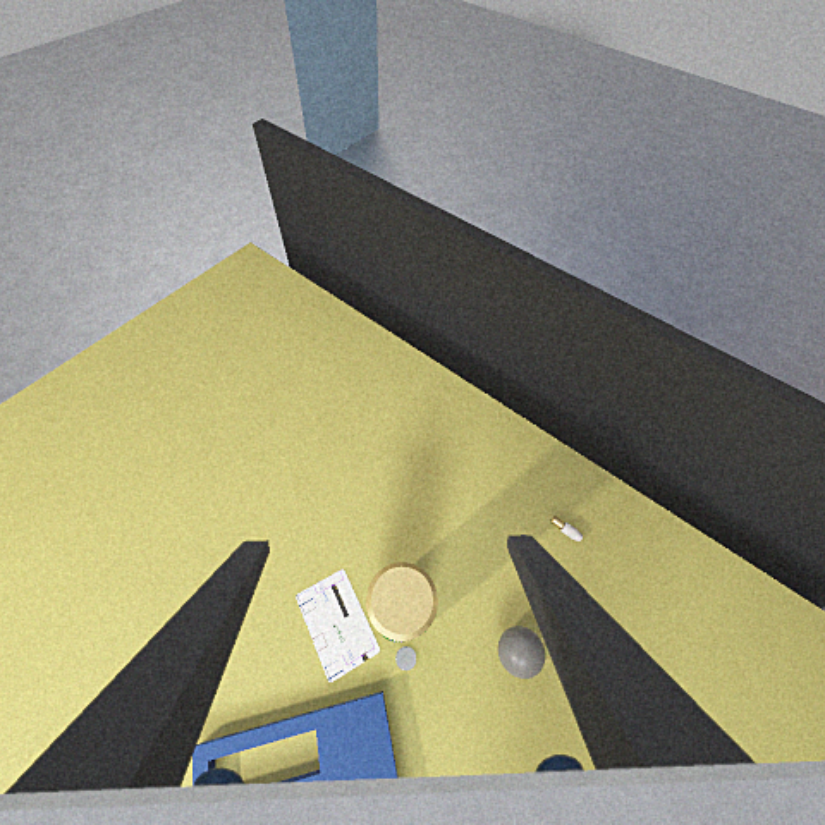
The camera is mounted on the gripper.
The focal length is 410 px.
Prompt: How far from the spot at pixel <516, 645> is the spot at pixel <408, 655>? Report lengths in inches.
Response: Approximately 4.1 in.

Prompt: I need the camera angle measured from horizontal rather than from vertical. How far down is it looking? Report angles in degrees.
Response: Approximately 60 degrees.

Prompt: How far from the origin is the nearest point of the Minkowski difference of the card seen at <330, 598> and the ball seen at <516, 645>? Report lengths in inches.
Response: Approximately 4.4 in.

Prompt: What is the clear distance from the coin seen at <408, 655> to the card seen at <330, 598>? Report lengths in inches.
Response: Approximately 0.6 in.

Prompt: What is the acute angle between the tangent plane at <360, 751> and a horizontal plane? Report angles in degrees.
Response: Approximately 0 degrees.

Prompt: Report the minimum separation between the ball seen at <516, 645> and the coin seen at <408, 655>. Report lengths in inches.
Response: Approximately 3.1 in.

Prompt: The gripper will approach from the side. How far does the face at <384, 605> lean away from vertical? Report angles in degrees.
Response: Approximately 90 degrees.

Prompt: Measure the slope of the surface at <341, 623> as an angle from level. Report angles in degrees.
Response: Approximately 0 degrees.

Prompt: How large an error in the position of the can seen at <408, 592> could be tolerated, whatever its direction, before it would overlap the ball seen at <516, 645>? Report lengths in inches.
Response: Approximately 2.8 in.

